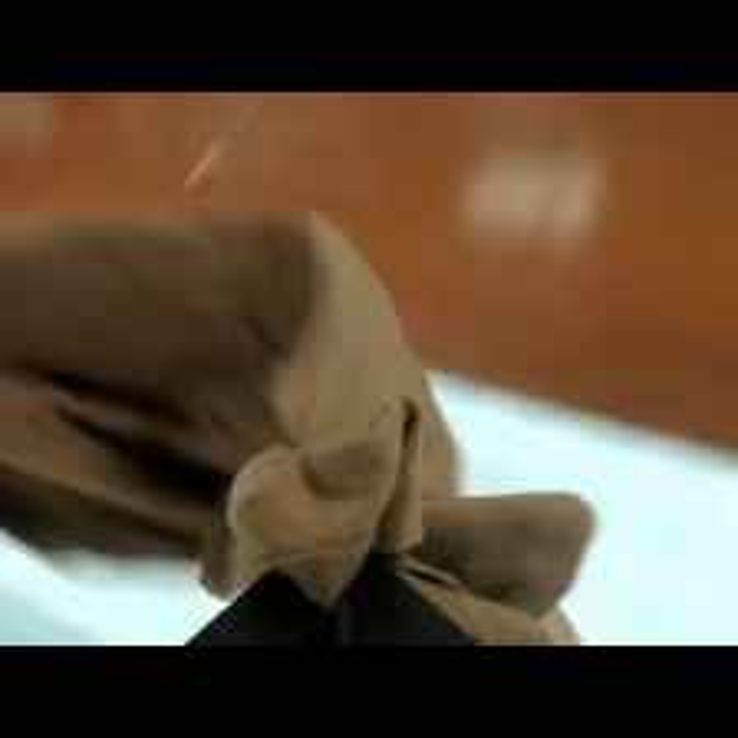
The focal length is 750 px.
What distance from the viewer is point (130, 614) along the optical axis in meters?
0.74

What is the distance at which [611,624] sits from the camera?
1.981 ft

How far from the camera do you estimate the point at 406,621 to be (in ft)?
0.46

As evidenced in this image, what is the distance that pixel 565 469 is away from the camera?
66.7 centimetres

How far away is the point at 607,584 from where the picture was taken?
621mm

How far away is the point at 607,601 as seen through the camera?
2.012 ft
